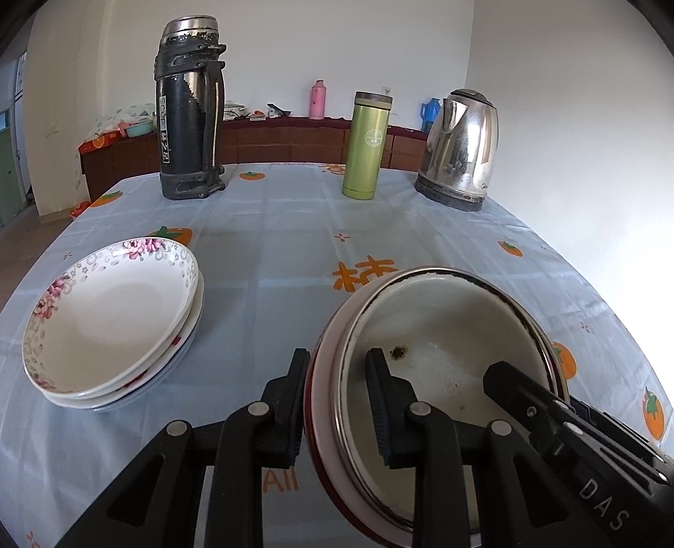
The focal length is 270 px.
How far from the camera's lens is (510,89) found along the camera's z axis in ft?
4.791

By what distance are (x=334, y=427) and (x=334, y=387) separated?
1.3cm

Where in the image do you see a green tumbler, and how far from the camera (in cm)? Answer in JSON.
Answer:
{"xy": [369, 144], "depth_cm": 40.2}

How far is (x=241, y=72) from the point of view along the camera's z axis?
175.6 cm

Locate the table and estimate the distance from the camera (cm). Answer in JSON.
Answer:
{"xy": [288, 246], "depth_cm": 31.0}

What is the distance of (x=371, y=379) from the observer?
0.095 metres

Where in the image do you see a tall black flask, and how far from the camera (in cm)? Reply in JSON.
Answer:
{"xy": [191, 109], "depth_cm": 32.6}

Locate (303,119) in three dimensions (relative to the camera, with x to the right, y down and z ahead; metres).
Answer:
(-0.268, -1.255, 1.944)

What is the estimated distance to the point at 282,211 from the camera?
38.5cm

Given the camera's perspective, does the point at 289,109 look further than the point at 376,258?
Yes

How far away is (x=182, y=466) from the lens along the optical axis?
4.8cm

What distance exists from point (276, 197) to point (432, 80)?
251.6 centimetres

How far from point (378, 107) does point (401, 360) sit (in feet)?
1.263

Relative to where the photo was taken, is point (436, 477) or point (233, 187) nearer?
point (436, 477)

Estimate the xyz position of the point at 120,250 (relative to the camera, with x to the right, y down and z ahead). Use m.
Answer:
(-0.212, -0.026, 0.206)

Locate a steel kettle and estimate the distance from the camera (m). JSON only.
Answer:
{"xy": [459, 149], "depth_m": 0.454}

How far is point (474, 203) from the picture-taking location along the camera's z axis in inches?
19.37

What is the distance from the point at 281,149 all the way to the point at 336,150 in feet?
1.402

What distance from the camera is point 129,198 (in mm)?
413

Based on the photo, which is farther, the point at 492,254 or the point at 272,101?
the point at 272,101

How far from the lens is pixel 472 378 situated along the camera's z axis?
12.7 centimetres
